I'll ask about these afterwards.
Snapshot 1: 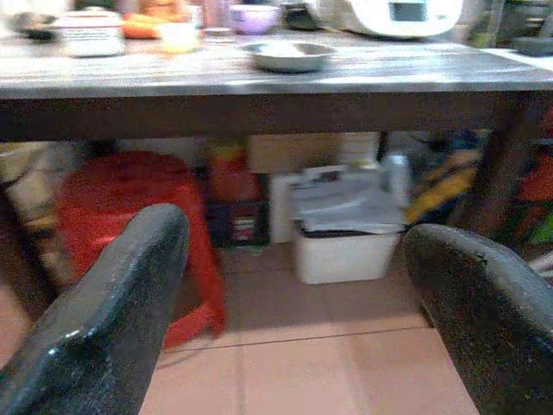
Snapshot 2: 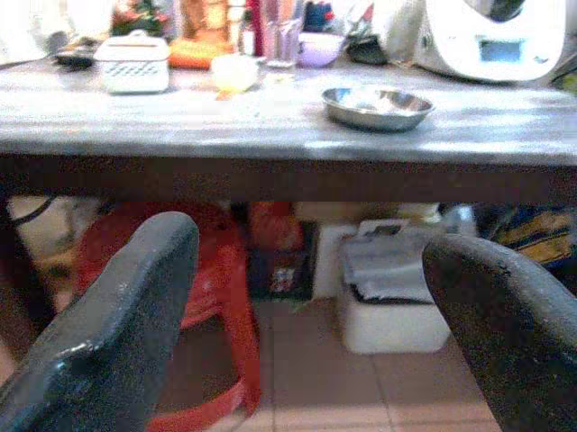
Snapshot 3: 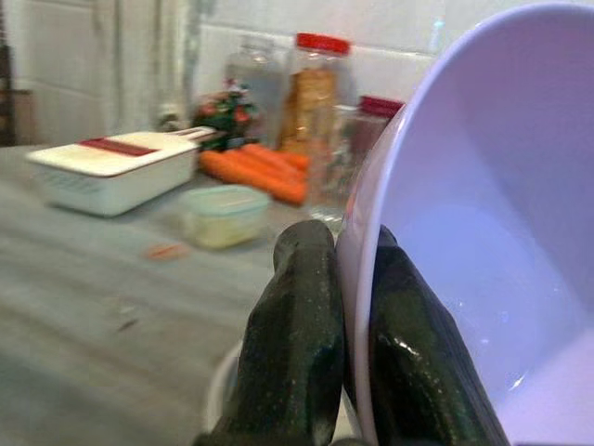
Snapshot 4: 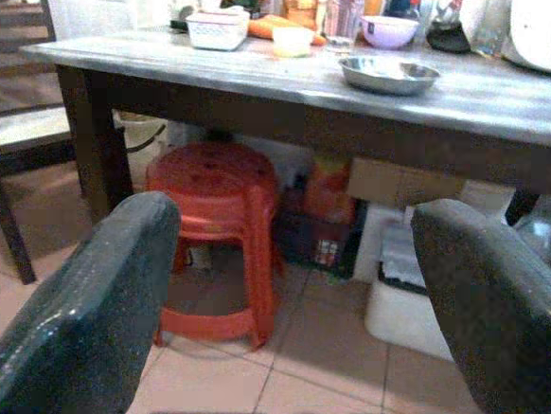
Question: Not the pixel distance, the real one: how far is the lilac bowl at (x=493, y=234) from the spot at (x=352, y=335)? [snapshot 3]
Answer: 9.2cm

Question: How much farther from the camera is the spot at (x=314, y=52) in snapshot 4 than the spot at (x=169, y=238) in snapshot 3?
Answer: 41.3cm

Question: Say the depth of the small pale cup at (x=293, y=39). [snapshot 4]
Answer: 73.5cm

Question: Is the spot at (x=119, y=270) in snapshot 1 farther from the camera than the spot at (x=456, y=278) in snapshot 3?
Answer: no

